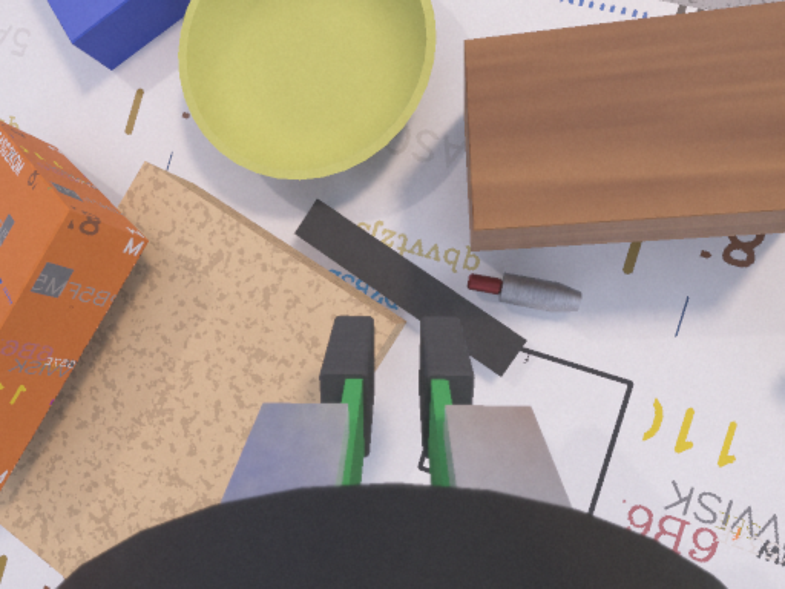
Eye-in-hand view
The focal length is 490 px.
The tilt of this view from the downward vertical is 8°.
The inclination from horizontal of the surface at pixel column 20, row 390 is 63°.
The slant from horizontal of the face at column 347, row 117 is 2°.
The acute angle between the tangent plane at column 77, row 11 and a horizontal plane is 0°.
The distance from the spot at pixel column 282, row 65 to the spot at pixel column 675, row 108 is 0.125 metres.
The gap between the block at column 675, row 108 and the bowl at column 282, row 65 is 0.011 metres.
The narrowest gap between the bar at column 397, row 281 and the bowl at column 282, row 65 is 0.009 metres.
